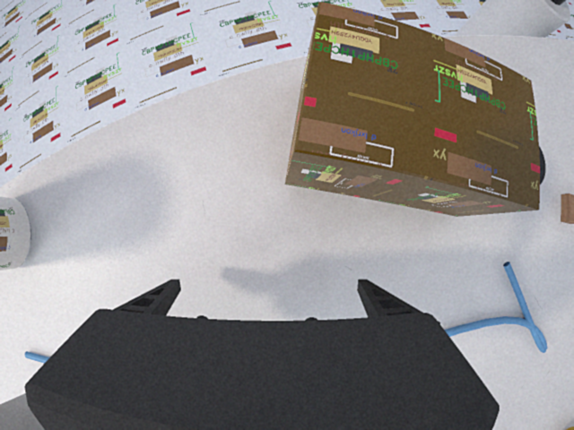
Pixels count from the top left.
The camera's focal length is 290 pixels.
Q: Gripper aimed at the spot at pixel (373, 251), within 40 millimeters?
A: No.
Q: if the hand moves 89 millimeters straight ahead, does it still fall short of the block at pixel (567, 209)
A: No.
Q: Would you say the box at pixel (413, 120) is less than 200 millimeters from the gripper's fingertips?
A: Yes.
